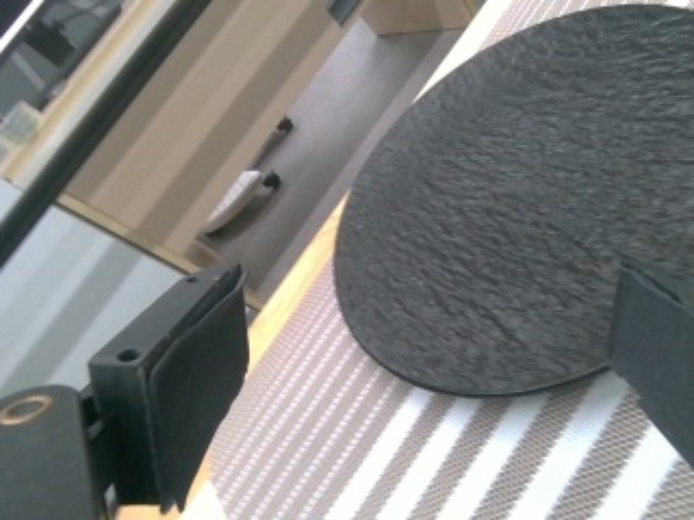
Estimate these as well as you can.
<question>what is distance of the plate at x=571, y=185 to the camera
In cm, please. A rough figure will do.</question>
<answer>21</answer>
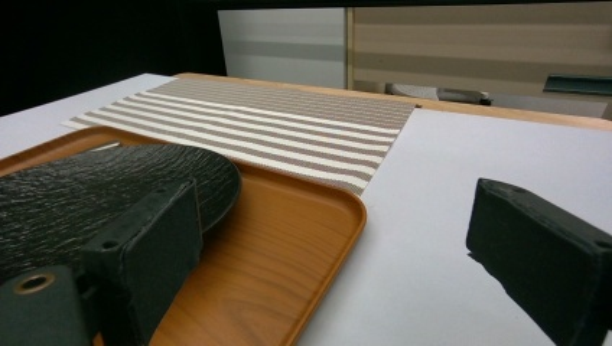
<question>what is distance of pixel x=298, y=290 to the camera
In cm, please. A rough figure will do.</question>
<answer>18</answer>
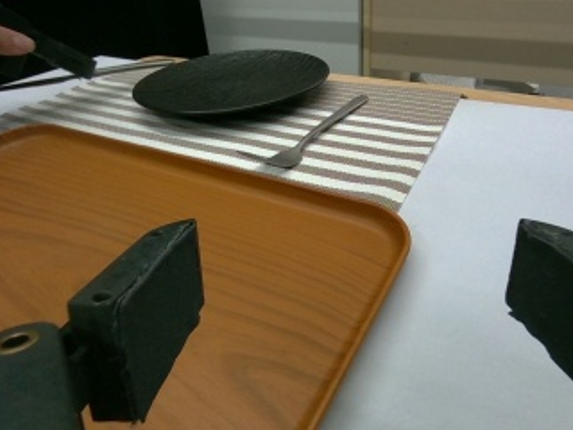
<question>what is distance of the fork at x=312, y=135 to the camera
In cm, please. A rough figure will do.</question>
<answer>33</answer>
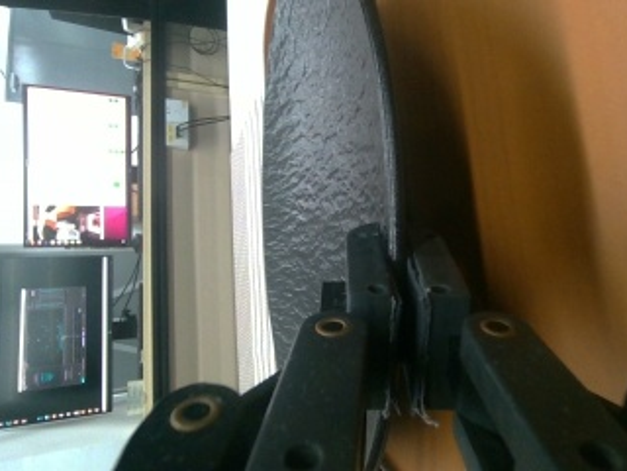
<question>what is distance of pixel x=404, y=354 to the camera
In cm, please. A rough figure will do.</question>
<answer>8</answer>
